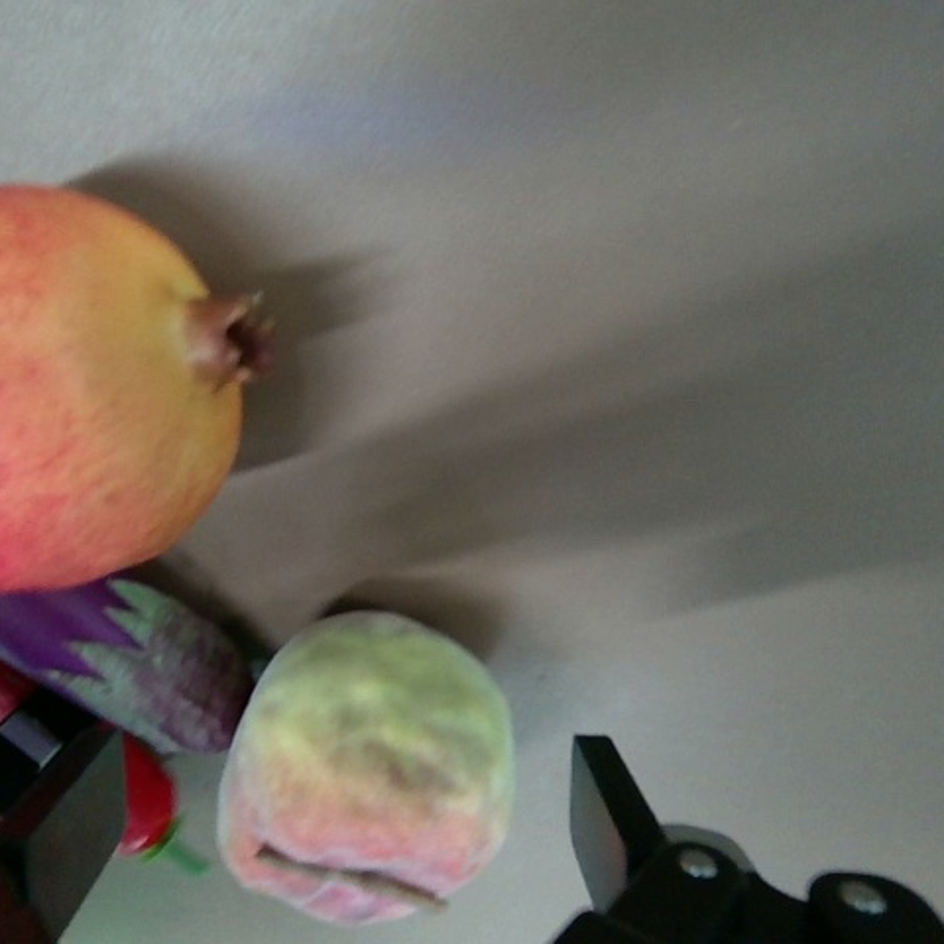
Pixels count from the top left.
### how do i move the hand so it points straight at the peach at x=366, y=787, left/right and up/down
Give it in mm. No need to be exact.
3mm right, then 9mm down

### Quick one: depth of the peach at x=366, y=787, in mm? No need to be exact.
166mm

